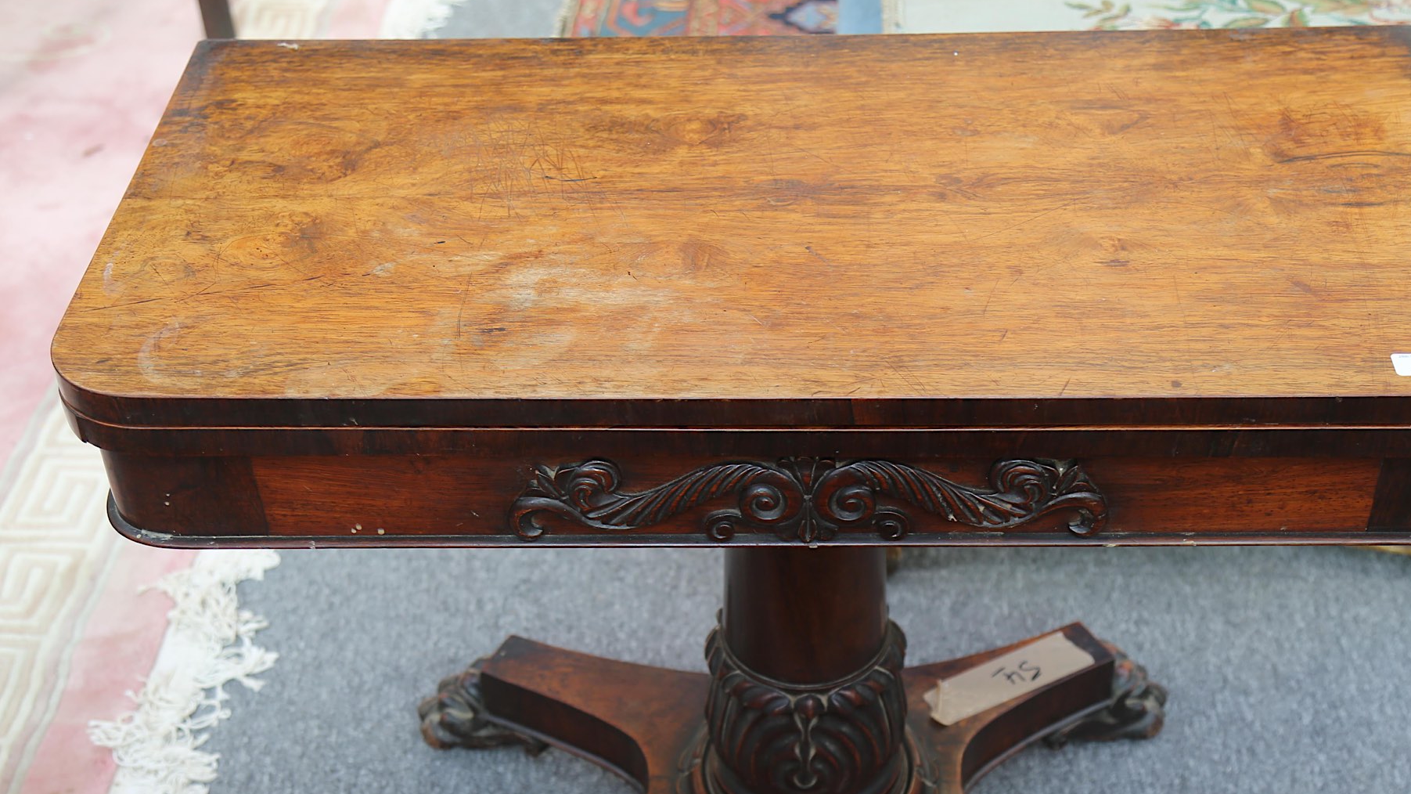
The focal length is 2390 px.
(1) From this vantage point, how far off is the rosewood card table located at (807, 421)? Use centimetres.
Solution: 137.3
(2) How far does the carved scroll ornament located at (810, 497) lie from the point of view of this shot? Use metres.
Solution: 1.410
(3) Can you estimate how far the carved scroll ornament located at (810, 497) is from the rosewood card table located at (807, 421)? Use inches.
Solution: 2.2
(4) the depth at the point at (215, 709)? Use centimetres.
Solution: 209.7
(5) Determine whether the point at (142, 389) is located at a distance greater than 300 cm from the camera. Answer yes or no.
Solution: No.
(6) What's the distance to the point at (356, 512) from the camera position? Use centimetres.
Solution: 143.1
